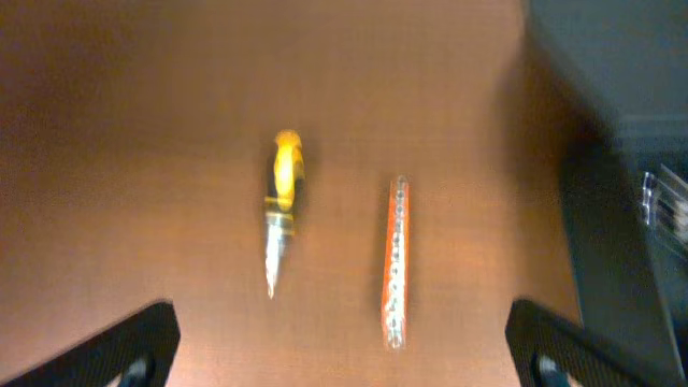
How far away does the surface at (x=611, y=105) sit from the point where this was shot?
=> ~11.6in.
Compute the depth of the surface at (x=27, y=56) in camera coordinates.
=> ~15.9in.
Is distance camera to the surface at (x=659, y=66) smaller than 20in? Answer yes or no.
=> Yes.
Where along the depth axis is the surface at (x=388, y=167), counting from the camera?
=> ~13.3in.
What's the camera's distance to the surface at (x=212, y=37)?
=> ~15.8in.
